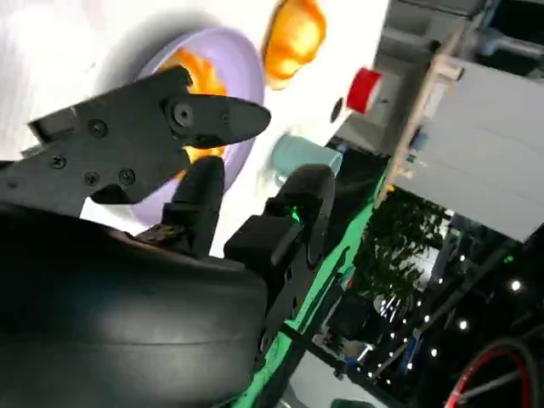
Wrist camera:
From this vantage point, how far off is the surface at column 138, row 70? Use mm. roughly 245mm
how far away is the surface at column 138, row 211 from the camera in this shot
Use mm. roughly 283mm
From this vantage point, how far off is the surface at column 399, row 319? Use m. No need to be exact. roughly 4.52m
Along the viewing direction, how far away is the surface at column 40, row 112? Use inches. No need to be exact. roughly 8in
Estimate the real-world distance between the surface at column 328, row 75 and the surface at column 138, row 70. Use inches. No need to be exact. roughly 16in
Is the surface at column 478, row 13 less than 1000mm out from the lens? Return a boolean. false
